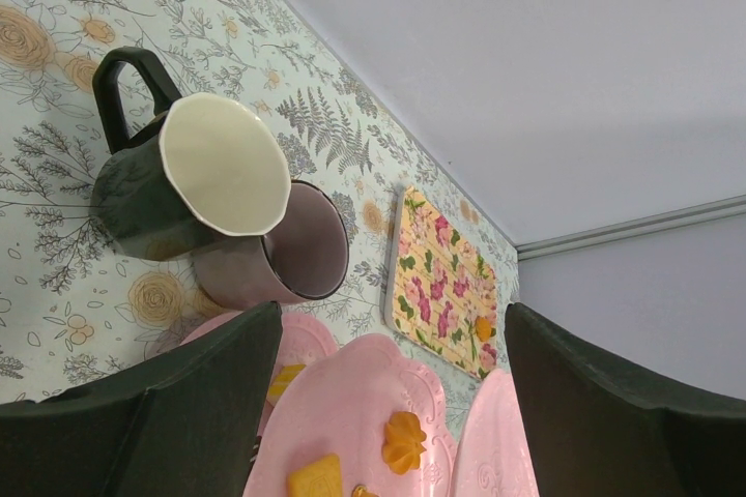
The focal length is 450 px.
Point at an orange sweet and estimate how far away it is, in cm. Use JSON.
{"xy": [405, 435], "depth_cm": 31.6}
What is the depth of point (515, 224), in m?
0.947
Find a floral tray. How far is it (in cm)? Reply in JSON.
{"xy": [441, 297], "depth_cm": 64.7}
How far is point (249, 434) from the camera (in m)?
0.117
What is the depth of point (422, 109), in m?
0.668
